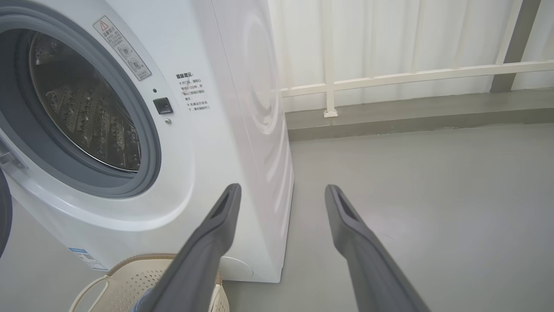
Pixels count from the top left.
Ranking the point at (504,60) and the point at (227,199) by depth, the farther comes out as the point at (504,60).
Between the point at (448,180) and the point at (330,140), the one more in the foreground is the point at (448,180).
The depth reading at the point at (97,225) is forty-eight centimetres.
